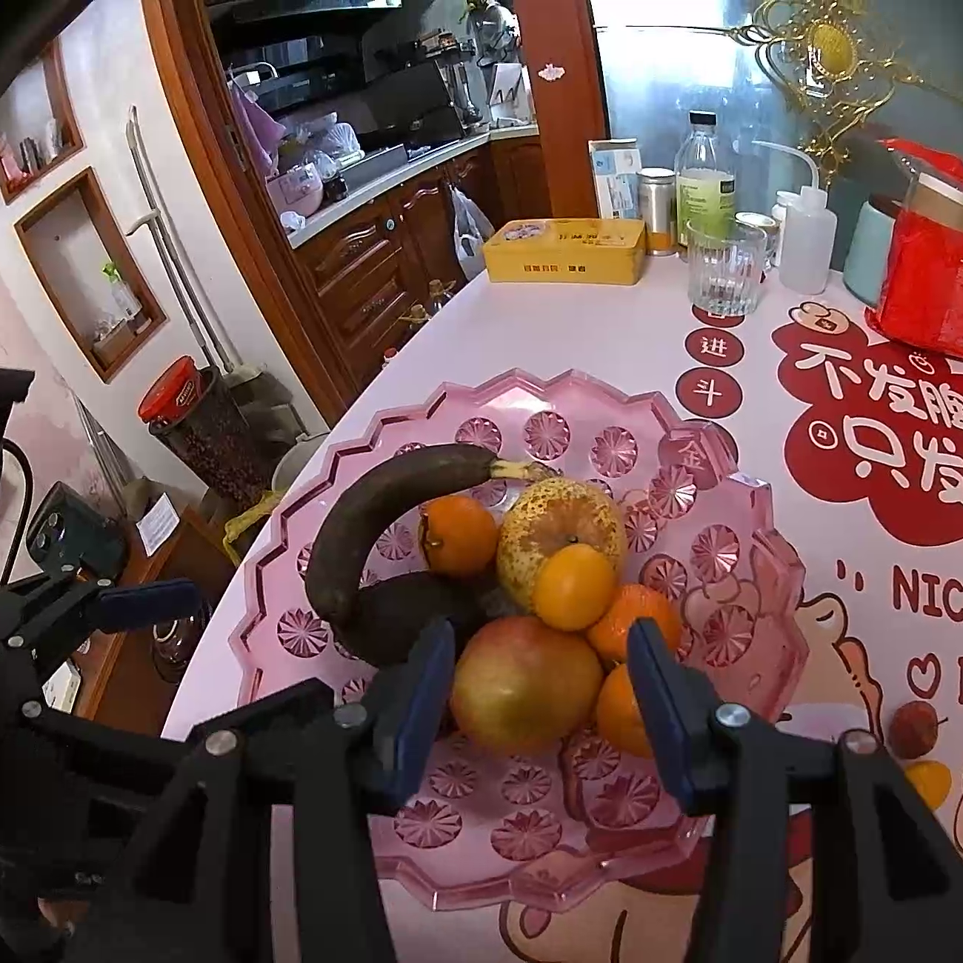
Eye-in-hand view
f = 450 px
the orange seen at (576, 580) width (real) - 1.2in
